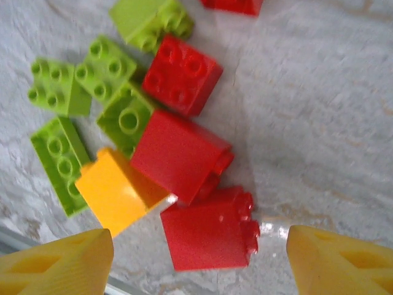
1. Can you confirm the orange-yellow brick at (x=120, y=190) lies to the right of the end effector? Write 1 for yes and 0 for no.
0
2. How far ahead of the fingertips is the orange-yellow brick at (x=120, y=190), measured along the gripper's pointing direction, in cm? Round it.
4
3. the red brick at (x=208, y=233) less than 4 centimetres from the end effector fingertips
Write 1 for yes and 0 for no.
1
